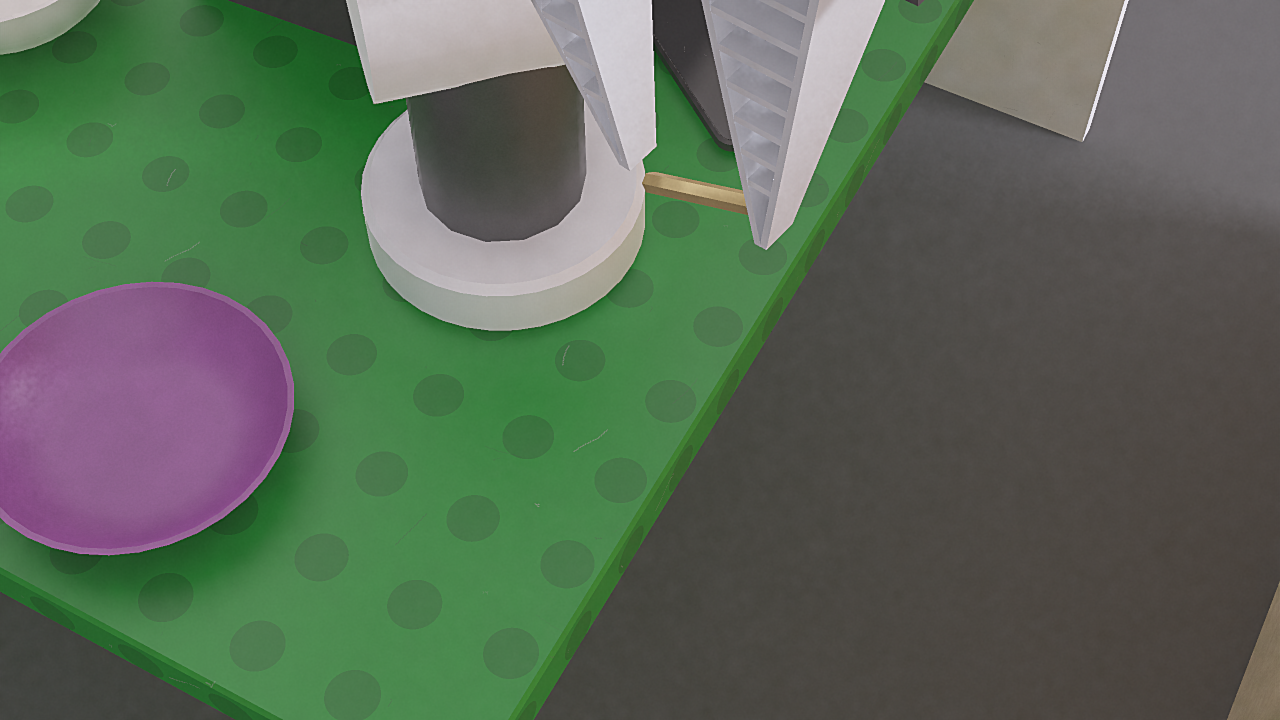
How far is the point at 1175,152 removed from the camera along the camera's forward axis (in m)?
1.732

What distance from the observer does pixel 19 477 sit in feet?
2.599

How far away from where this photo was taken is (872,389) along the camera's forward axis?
157.9 centimetres

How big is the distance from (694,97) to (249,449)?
292 mm

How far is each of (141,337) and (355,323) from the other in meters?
0.098

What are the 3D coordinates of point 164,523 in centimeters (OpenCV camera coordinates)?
(-20.6, 7.1, 78.3)

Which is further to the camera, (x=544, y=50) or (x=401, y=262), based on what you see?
(x=401, y=262)

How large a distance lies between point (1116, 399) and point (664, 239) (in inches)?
31.70

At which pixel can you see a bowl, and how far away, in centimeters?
[138, 417], 81.9 centimeters

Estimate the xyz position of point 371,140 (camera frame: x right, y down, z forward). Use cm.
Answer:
(-13.6, -11.2, 91.8)

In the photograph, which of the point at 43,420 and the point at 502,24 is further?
the point at 43,420

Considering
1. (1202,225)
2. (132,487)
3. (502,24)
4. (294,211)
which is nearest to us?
(502,24)

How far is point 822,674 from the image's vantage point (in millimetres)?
1427

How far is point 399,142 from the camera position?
0.871 m

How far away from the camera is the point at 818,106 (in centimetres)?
36.2

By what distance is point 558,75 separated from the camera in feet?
2.518

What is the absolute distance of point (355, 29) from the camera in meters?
0.758

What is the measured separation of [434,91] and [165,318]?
184 mm
